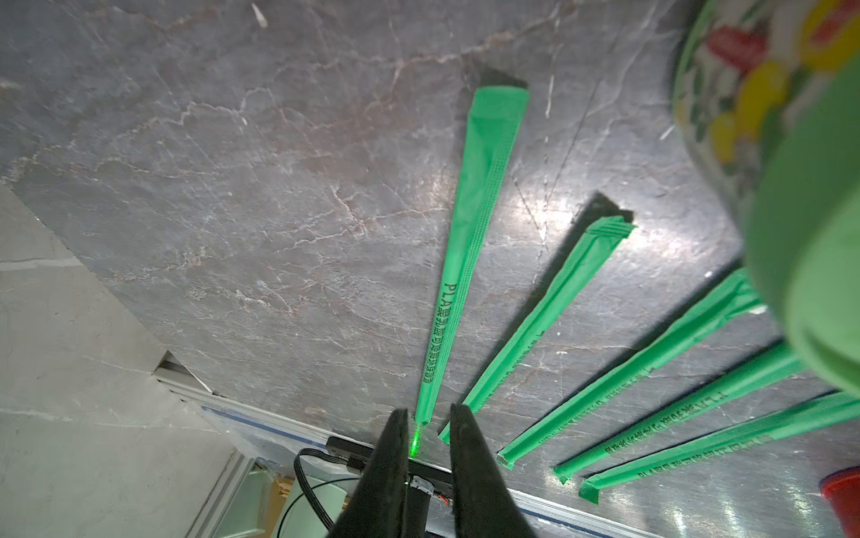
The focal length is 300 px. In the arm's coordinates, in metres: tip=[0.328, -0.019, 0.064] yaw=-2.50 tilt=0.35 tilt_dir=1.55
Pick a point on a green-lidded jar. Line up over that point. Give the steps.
Green-lidded jar: at (766, 101)
Spot straight below the gripper: (453, 303)
Gap right in the picture ≈ 0.040 m
Gap up in the picture ≈ 0.089 m
Picture right, in the arm's axes = (cos(yaw), sin(yaw)) = (cos(-2.50), sin(-2.50)) = (-0.801, -0.598)
Picture up, in the arm's axes = (-sin(yaw), cos(yaw)) = (0.598, -0.801)
Move = gap right · picture right + gap up · picture up = 0.040 · (-0.801, -0.598) + 0.089 · (0.598, -0.801) = (0.021, -0.095) m
New position = tip + move = (0.328, -0.019) + (0.021, -0.095) = (0.349, -0.114) m
Distance to move = √(0.021² + (-0.095)²) = 0.097 m
Lined up already (within 0.02 m)? 0.097 ≥ 0.02, so no
